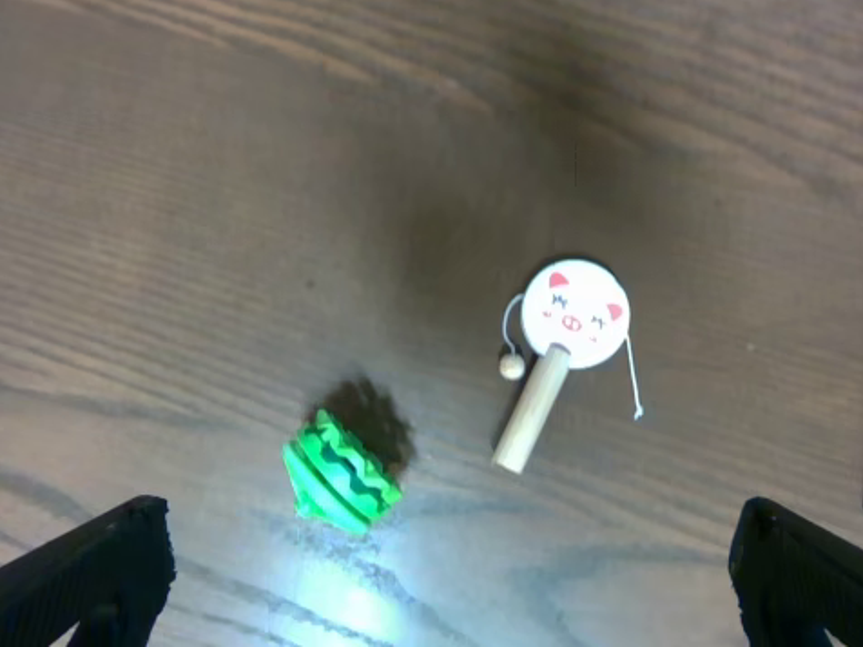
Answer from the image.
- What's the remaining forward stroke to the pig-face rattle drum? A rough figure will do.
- 177 millimetres in the pointing direction.
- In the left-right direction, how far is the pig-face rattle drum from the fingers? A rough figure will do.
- That's 61 millimetres to the right.
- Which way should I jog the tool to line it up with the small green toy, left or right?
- Left!
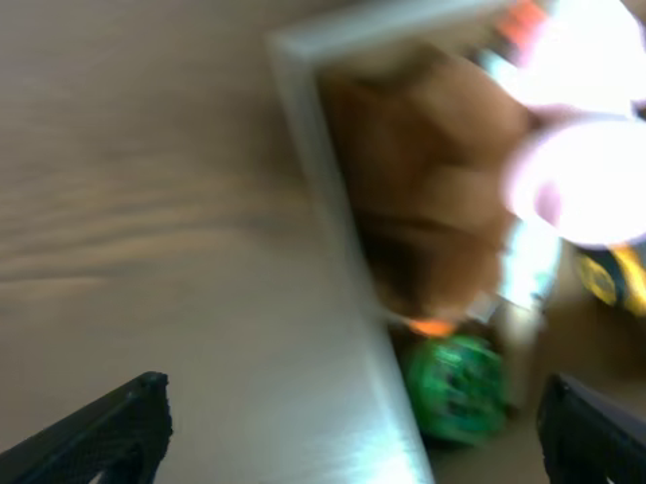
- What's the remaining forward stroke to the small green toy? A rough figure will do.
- 95 millimetres in the pointing direction.
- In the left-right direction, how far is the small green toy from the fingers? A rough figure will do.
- That's 53 millimetres to the right.
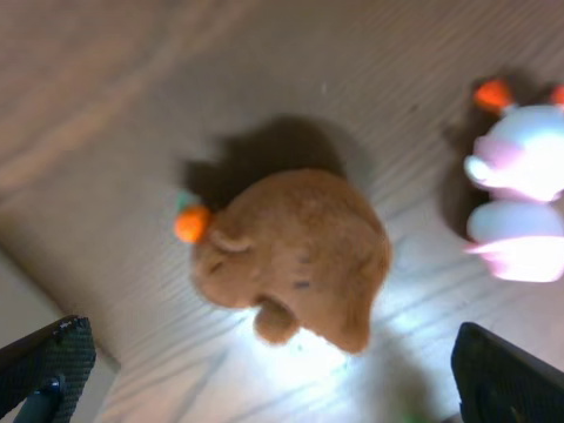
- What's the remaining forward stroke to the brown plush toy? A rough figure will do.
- 98 millimetres in the pointing direction.
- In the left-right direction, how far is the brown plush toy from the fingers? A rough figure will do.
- That's 12 millimetres to the right.
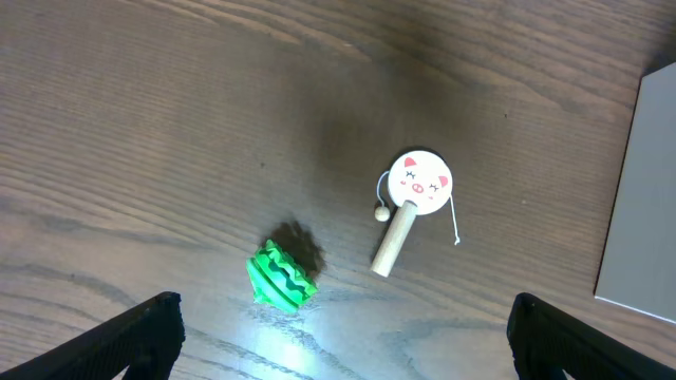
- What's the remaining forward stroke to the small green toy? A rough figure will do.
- 104 millimetres in the pointing direction.
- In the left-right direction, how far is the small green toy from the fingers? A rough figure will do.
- That's 36 millimetres to the left.
